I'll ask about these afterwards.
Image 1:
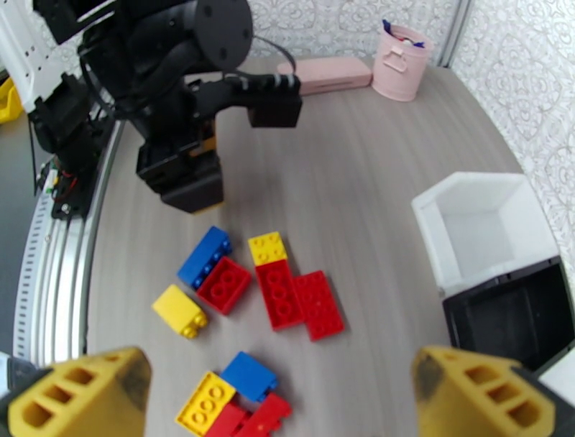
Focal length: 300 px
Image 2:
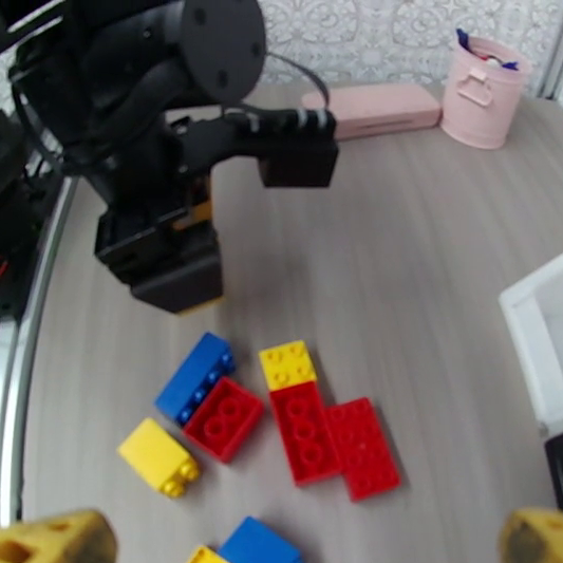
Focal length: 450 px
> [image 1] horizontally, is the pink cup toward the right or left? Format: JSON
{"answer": "right"}
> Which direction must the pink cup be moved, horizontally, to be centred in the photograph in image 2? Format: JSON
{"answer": "left"}
